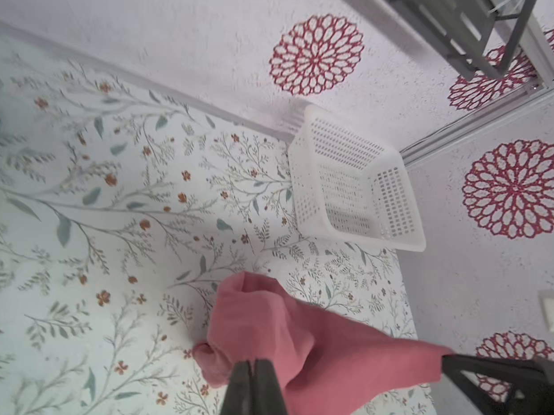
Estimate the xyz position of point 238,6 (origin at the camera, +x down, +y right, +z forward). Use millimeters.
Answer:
(-281, -60, 443)

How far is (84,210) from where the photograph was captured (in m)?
0.372

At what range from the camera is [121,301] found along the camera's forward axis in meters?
0.365

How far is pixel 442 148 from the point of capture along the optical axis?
2.706 feet

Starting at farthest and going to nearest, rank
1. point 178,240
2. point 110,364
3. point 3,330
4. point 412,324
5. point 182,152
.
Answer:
point 412,324, point 182,152, point 178,240, point 110,364, point 3,330

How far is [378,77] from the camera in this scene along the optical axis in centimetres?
61.9

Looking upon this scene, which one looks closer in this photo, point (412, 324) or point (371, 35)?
point (371, 35)

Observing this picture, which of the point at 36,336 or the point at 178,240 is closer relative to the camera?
the point at 36,336

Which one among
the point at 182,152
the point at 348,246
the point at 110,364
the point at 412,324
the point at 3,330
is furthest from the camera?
the point at 412,324

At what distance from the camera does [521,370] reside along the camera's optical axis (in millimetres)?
291

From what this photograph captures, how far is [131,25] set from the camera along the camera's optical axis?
43.6 centimetres

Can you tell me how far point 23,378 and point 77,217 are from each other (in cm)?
16.9

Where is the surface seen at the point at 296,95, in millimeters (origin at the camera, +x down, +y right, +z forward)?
(-220, 37, 633)

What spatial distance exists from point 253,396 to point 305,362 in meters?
0.230

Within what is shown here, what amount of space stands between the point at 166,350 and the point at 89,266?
14.0 cm

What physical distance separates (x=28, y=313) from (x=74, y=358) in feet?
0.221

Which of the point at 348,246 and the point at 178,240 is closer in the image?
the point at 178,240

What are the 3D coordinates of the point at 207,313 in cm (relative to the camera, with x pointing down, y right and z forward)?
(14.5, -10.4, 43.3)

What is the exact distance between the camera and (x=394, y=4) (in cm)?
35.7

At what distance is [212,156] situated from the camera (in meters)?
0.535

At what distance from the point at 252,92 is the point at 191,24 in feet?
0.585

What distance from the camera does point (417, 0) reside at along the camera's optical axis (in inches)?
15.06

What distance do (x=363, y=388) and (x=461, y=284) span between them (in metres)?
0.592
